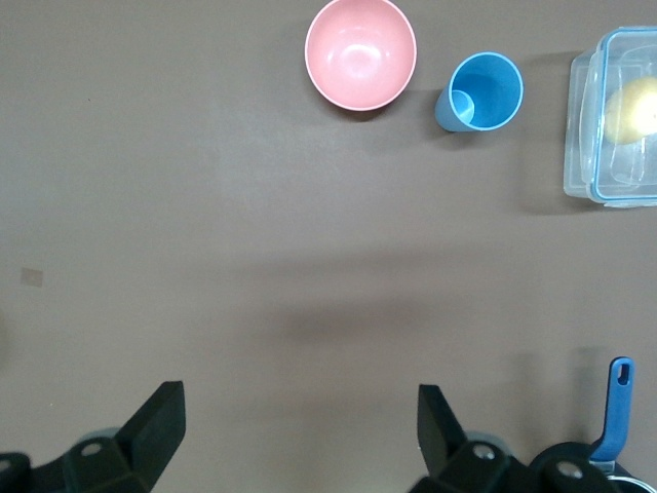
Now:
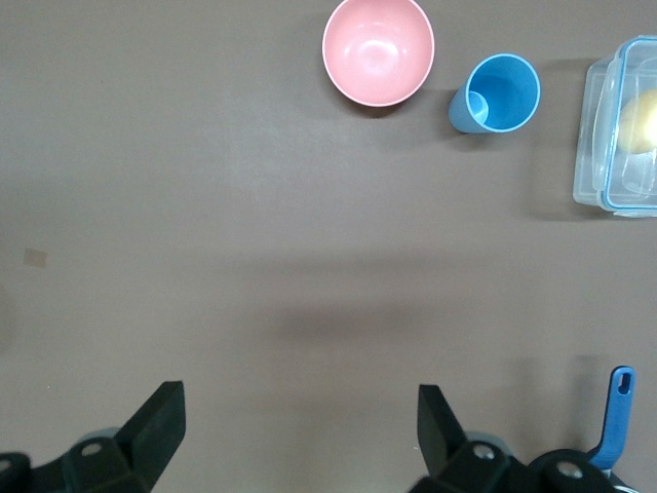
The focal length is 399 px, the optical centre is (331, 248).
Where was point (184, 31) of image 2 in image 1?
[168, 45]
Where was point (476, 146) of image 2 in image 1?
[464, 144]
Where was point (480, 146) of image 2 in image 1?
[468, 144]
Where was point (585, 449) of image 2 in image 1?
[589, 441]
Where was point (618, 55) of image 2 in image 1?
[600, 48]
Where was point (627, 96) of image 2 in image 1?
[611, 87]
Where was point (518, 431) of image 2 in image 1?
[521, 427]
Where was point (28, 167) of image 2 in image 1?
[20, 188]
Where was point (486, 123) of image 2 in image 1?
[471, 122]
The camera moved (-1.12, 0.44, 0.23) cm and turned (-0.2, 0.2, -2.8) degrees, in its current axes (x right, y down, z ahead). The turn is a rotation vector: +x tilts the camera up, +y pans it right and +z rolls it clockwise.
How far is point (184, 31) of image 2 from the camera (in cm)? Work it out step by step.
Match in image 1: (168, 45)
Lens distortion: small
Corrected for the turn = (168, 45) rotated by (0.2, -0.2, 2.8) degrees = (176, 35)
Shift in x = 176 - 184 = -8 px, too small to triangulate
Estimated depth ≈ 51.7 cm
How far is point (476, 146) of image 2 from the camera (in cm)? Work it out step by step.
Match in image 1: (464, 144)
Lens distortion: small
Corrected for the turn = (464, 144) rotated by (0.2, -0.2, 2.8) degrees = (468, 149)
Shift in x = 468 - 476 = -8 px, too small to triangulate
Estimated depth ≈ 54.6 cm
